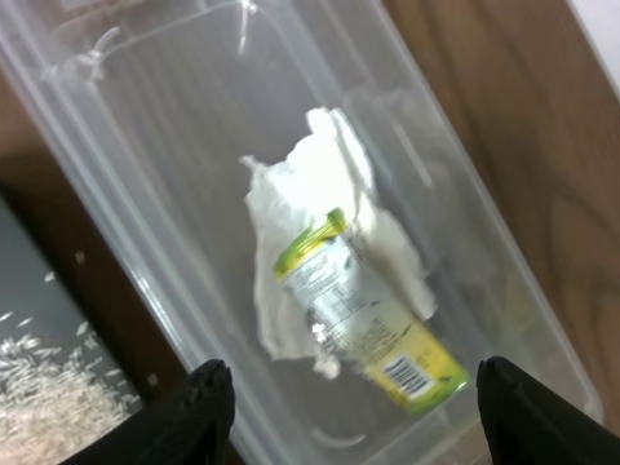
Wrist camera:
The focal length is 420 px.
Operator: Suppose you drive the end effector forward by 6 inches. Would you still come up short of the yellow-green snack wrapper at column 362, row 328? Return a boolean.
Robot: false
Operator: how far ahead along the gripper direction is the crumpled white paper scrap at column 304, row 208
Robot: approximately 14.3 centimetres
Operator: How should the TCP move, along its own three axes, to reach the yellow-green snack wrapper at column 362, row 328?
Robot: right 0.6 centimetres, down 7.2 centimetres, forward 10.8 centimetres
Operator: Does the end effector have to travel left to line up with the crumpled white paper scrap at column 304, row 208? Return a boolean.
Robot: true
